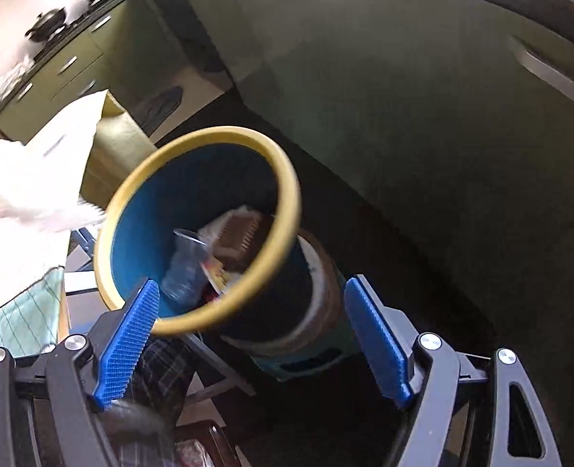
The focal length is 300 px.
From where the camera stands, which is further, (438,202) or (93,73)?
(93,73)

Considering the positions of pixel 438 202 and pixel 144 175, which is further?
pixel 438 202

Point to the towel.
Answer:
[24, 187]

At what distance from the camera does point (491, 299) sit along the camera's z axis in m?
0.565

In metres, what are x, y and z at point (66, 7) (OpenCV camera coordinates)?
(-1.524, -1.594, 1.204)

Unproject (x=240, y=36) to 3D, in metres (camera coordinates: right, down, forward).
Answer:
(-0.120, -0.573, 0.728)

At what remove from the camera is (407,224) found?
2.411ft

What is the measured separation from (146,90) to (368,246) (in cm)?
174.2

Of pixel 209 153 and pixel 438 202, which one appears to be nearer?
pixel 209 153

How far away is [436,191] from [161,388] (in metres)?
0.606

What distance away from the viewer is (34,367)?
0.054 meters

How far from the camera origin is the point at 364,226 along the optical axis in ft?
2.858

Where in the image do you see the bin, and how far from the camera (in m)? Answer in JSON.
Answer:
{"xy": [285, 187], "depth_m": 0.242}

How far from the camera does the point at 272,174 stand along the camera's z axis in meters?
0.308

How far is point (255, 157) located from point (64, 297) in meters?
0.237

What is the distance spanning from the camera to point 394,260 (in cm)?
79.7

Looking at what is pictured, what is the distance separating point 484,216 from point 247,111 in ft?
3.785

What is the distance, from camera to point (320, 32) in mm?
453

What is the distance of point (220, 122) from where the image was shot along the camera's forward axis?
135.0 cm

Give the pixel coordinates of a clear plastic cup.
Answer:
(185, 265)
